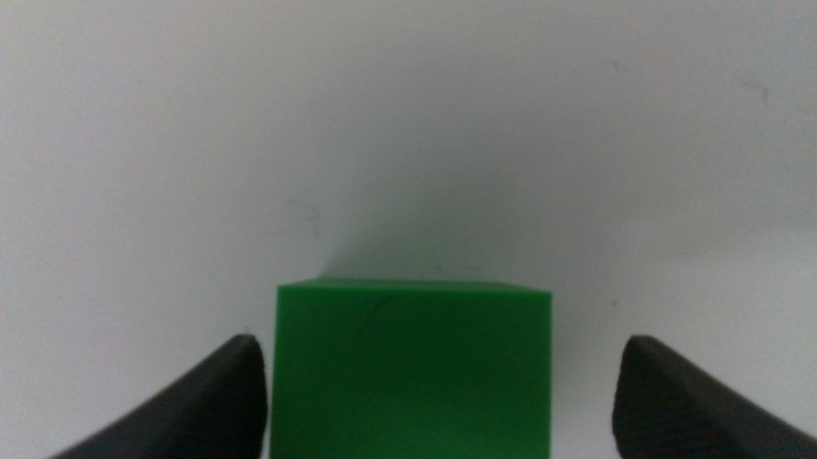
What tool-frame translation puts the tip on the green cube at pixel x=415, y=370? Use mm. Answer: 4 mm left / 14 mm up / 15 mm back
